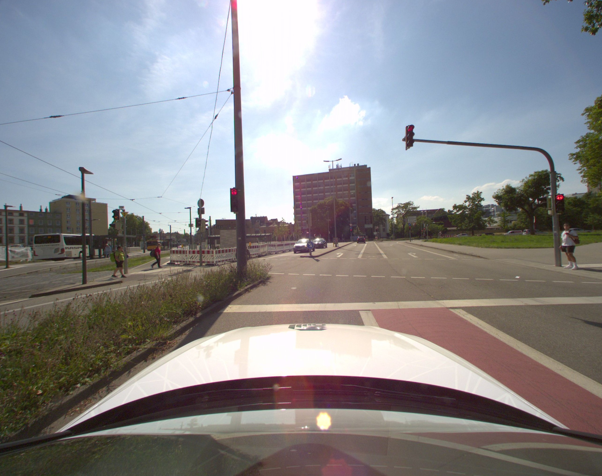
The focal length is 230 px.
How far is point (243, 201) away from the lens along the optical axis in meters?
8.13

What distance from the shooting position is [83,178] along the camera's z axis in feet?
30.6

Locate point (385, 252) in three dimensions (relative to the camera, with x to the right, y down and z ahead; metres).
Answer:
(7.68, 1.32, 20.56)

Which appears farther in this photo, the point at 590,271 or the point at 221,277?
the point at 590,271

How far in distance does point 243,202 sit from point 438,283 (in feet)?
23.2

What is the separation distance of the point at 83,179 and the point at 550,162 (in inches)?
787

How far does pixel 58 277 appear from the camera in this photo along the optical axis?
1305 centimetres

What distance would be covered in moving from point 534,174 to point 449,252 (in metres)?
34.6

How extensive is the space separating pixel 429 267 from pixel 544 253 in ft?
31.4

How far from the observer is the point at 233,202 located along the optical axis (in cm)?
774

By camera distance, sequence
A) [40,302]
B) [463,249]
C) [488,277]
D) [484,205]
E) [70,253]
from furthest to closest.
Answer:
[484,205] → [70,253] → [463,249] → [488,277] → [40,302]

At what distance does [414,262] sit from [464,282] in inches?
224

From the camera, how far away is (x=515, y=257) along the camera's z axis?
13381mm

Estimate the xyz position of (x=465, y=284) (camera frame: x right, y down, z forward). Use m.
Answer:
(5.13, 1.41, 7.02)

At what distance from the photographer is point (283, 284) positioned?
7.61 metres

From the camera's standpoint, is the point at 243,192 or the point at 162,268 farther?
the point at 162,268

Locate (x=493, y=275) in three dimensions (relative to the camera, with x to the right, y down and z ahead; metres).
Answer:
(7.18, 1.37, 8.41)

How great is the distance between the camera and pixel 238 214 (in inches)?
317

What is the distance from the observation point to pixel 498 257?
13694 millimetres

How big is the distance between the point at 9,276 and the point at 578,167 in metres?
52.1

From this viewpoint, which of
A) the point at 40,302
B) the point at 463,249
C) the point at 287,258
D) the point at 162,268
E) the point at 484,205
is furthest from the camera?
the point at 484,205

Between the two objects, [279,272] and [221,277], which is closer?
[221,277]

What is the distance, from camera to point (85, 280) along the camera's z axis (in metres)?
11.1
